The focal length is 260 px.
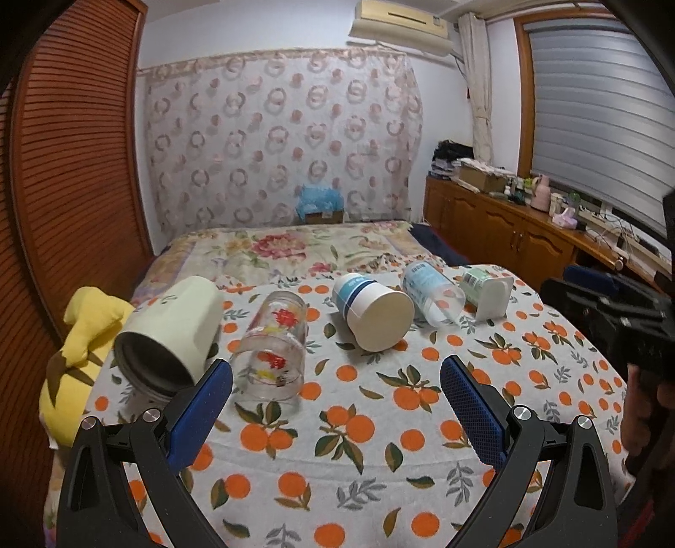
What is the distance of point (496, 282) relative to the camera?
0.979ft

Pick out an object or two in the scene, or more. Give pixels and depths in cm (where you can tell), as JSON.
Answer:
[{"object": "blue label", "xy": [427, 289], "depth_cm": 29.9}, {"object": "yellow plush toy", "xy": [85, 342]}, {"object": "orange-print cloth", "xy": [338, 426], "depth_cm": 19.7}, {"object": "green label", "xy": [485, 291], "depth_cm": 29.9}, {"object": "cream mug", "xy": [169, 333], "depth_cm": 17.5}]

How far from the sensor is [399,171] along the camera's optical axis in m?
2.014

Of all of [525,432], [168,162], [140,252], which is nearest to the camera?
[525,432]

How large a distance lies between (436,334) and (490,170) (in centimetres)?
176.4

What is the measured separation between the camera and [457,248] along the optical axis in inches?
73.18

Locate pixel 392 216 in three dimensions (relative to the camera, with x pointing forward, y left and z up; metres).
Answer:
(2.170, -0.477, 0.604)

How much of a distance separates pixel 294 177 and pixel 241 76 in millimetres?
988

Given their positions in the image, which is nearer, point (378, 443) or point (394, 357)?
point (378, 443)

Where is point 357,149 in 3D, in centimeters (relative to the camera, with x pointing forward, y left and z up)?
(189.7, -16.8, 110.7)

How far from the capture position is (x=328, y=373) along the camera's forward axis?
0.812 feet

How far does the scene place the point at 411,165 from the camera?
2.030 m

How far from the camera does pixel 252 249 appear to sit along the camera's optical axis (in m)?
1.175

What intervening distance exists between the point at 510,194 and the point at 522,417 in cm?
193.1

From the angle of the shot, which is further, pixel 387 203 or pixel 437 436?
pixel 387 203

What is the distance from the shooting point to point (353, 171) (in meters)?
1.990

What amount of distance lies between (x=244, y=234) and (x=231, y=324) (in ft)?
3.656

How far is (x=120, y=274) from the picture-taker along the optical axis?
78.9 centimetres
